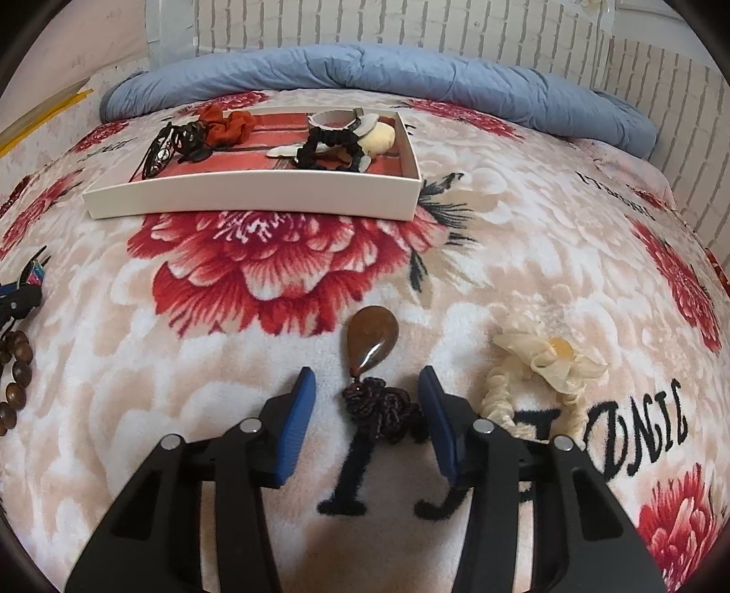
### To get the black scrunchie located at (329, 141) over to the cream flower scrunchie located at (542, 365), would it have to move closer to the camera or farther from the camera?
closer

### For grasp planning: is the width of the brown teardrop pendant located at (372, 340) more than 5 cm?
no

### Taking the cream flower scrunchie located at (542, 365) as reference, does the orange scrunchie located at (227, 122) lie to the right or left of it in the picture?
left

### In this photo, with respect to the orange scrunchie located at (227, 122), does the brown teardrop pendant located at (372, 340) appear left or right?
right

